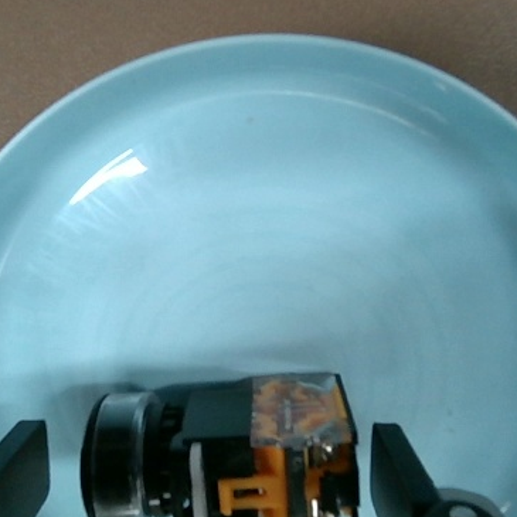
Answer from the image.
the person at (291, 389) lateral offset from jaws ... Not in this picture.
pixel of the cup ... Cup not found.
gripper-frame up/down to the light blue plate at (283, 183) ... Up: 80 mm.
